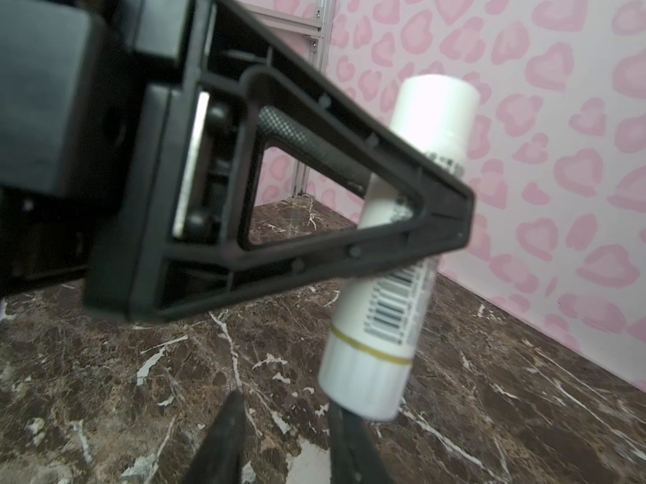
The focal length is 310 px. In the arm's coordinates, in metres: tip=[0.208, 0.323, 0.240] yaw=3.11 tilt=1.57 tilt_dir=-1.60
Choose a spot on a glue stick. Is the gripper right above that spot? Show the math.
Glue stick: at (399, 302)
Where the gripper would land: (283, 384)
Gap right in the image: about 0.028 m
Gap up in the image: about 0.002 m
Image right, in the arm's axes = (cos(yaw), sin(yaw)) = (cos(3.11), sin(3.11)) = (-1.000, 0.032)
Image up, in the arm's axes = (-sin(yaw), cos(yaw)) = (-0.032, -1.000)
Move = gap right * image right + gap up * image up = 0.028 * (-1.000, 0.032) + 0.002 * (-0.032, -1.000) = (-0.028, -0.001) m
Target = tip + move = (0.208, 0.323) + (-0.028, -0.001) = (0.180, 0.322) m
Length of the move = sqrt((-0.028)^2 + (-0.001)^2) = 0.028 m
Lined up (within 0.02 m)? 0.028 >= 0.02, so no
